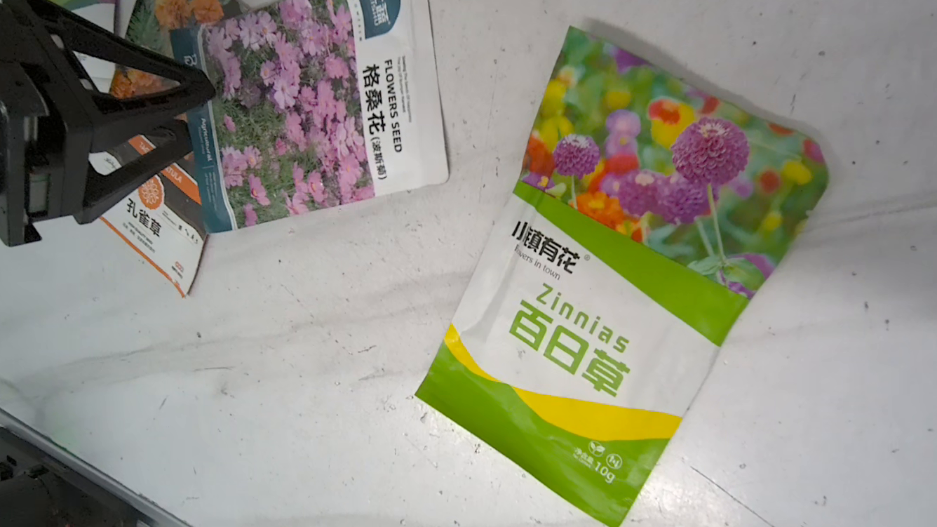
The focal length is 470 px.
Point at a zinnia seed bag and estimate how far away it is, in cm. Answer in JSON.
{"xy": [665, 191], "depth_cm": 19.6}
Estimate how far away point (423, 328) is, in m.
0.256
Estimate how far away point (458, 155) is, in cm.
23.6
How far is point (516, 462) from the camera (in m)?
0.243
